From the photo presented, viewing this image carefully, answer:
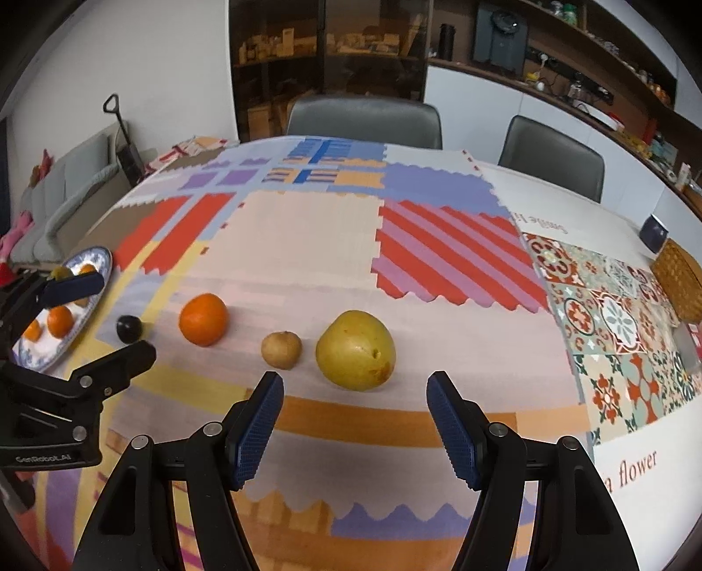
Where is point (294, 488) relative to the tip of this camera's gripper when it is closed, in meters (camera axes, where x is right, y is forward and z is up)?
(-0.037, 0.001, -0.074)

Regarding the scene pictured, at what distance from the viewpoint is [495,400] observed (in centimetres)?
16.9

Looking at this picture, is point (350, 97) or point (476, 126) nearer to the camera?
point (350, 97)

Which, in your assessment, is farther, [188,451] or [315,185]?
[315,185]

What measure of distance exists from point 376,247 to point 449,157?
1.249ft

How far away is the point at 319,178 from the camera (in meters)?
0.383

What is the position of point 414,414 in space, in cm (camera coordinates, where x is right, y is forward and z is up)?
(3.9, 16.4, -7.3)

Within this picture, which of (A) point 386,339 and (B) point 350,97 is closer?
(A) point 386,339

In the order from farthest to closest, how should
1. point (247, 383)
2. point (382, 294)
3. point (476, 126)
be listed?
1. point (476, 126)
2. point (382, 294)
3. point (247, 383)

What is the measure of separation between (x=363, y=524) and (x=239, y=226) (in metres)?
0.315

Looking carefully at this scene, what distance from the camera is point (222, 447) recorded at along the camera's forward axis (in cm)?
6.7

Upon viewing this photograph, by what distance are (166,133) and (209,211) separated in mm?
1725

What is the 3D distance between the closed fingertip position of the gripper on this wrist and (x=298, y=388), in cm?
6.3

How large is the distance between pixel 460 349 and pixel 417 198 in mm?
237

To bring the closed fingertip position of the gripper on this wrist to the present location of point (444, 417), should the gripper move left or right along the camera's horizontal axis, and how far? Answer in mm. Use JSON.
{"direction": "right", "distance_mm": 31}

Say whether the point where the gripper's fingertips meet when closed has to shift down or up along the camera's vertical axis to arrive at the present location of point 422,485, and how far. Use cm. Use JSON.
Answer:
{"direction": "down", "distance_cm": 7.4}

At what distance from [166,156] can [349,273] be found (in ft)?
5.236

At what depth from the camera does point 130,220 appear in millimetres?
325

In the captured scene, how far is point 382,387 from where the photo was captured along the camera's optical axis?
0.177 m

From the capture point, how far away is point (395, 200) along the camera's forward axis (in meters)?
0.342

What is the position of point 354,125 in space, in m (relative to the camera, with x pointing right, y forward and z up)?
(-0.002, 0.530, 0.410)

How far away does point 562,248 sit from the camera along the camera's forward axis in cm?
30.5

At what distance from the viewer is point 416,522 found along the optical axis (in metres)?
0.118

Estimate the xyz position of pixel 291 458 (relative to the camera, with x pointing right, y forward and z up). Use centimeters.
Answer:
(-3.9, 14.3, -9.5)

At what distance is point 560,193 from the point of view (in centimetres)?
46.1

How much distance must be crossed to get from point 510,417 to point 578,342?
128mm

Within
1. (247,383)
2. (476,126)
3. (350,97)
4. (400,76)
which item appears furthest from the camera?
(400,76)
